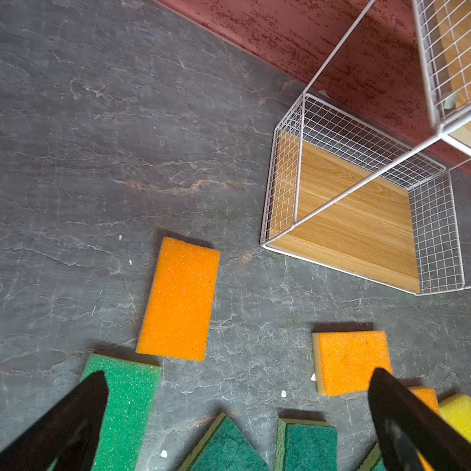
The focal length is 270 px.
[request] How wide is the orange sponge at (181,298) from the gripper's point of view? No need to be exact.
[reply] 0.07m
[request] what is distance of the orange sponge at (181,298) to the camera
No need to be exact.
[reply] 0.29m
